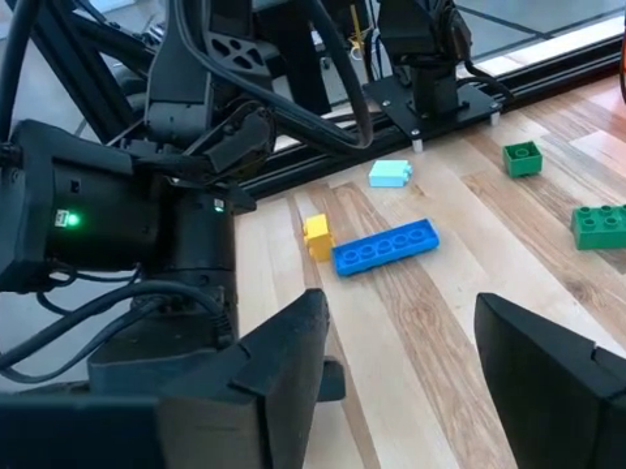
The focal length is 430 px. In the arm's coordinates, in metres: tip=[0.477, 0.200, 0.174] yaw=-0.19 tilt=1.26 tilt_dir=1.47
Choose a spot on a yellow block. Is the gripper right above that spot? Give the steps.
Yellow block: pixel (318, 235)
Going straight down, the gripper lands: below the picture
Gap right in the picture ≈ -0.091 m
Gap up in the picture ≈ 0.233 m
Picture right, in the arm's axes = (cos(yaw), sin(yaw)) = (cos(-0.19), sin(-0.19)) = (0.982, -0.189)
Picture up, in the arm's axes = (-sin(yaw), cos(yaw)) = (0.189, 0.982)
Move = gap right · picture right + gap up · picture up = -0.091 · (0.982, -0.189) + 0.233 · (0.189, 0.982) = (-0.045, 0.246) m
Target = tip + move = (0.477, 0.200) + (-0.045, 0.246) = (0.432, 0.446) m
Distance to move = √((-0.045)² + 0.246²) = 0.250 m
Lined up (within 0.02 m)? 0.250 ≥ 0.02, so no
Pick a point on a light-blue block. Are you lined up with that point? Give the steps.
Light-blue block: pixel (389, 175)
Going straight down, the gripper lands: below the picture
Gap right in the picture ≈ -0.023 m
Gap up in the picture ≈ 0.341 m
Picture right, in the arm's axes = (cos(yaw), sin(yaw)) = (cos(-0.19), sin(-0.19)) = (0.982, -0.189)
Picture up, in the arm's axes = (-sin(yaw), cos(yaw)) = (0.189, 0.982)
Move = gap right · picture right + gap up · picture up = -0.023 · (0.982, -0.189) + 0.341 · (0.189, 0.982) = (0.042, 0.339) m
Target = tip + move = (0.477, 0.200) + (0.042, 0.339) = (0.519, 0.539) m
Distance to move = √(0.042² + 0.339²) = 0.342 m
Lined up (within 0.02 m)? 0.342 ≥ 0.02, so no
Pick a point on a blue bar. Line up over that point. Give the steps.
Blue bar: pixel (385, 245)
Going straight down, the gripper lands: below the picture
Gap right in the picture ≈ -0.033 m
Gap up in the picture ≈ 0.231 m
Picture right, in the arm's axes = (cos(yaw), sin(yaw)) = (cos(-0.19), sin(-0.19)) = (0.982, -0.189)
Picture up, in the arm's axes = (-sin(yaw), cos(yaw)) = (0.189, 0.982)
Move = gap right · picture right + gap up · picture up = -0.033 · (0.982, -0.189) + 0.231 · (0.189, 0.982) = (0.011, 0.233) m
Target = tip + move = (0.477, 0.200) + (0.011, 0.233) = (0.488, 0.433) m
Distance to move = √(0.011² + 0.233²) = 0.233 m
Lined up before moving (within 0.02 m)? 0.233 ≥ 0.02, so no
